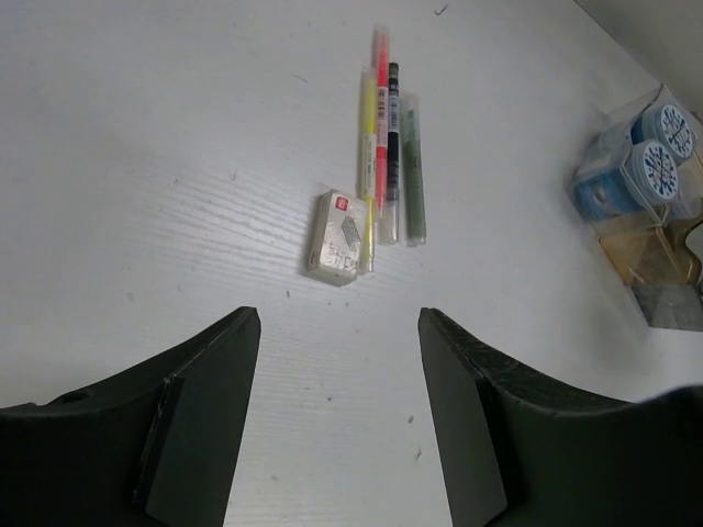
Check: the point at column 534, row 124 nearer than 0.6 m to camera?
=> Yes
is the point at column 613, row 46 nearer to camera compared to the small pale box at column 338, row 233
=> No
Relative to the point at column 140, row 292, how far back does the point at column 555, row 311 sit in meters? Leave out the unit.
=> 0.192
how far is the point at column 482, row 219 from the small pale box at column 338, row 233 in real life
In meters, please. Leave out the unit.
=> 0.157
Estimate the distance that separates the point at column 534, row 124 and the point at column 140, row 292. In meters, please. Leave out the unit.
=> 0.394
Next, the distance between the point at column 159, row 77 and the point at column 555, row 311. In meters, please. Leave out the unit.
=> 0.385
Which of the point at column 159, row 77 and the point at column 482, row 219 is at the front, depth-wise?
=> point at column 159, row 77
